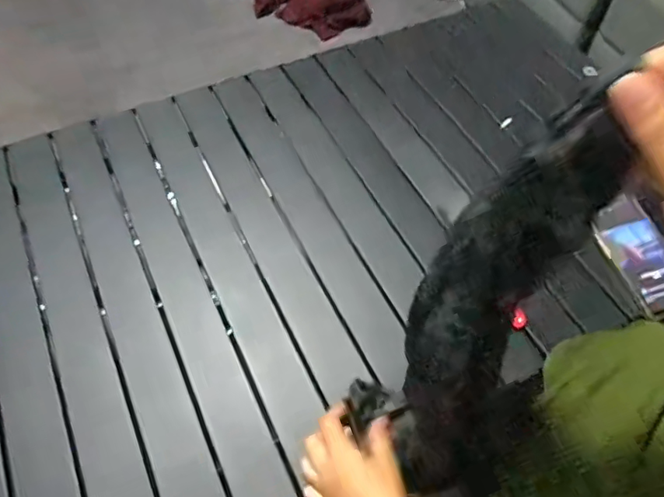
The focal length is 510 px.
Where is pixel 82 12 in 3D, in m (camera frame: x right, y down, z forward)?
(-0.930, -0.884, 1.942)

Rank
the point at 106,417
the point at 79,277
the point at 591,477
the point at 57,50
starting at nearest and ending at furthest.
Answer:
the point at 591,477, the point at 106,417, the point at 79,277, the point at 57,50

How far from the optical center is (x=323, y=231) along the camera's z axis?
0.637 metres

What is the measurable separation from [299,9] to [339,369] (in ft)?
4.309

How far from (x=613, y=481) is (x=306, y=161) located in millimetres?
511

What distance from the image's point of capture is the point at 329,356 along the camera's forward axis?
0.545 metres

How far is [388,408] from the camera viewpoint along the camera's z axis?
1.616ft

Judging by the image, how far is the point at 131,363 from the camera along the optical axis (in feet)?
1.765

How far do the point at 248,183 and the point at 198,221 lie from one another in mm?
86

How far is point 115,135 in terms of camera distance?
0.731 metres

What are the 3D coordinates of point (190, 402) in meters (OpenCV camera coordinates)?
(-0.143, 0.156, 0.515)

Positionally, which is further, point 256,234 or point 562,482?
point 256,234

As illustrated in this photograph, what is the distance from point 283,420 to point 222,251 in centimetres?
21.4

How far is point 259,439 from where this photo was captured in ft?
1.634

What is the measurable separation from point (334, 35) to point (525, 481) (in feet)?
4.776

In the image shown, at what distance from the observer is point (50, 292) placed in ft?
1.893

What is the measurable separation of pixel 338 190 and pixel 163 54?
1.701 m

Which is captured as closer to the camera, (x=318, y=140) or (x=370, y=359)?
(x=370, y=359)

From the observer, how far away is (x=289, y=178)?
688 millimetres

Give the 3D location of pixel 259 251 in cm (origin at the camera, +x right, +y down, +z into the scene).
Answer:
(-8.7, 0.3, 61.4)

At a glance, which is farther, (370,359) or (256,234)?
(256,234)

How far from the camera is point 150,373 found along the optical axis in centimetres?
53.2

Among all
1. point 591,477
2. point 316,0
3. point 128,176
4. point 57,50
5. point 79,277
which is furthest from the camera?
point 57,50
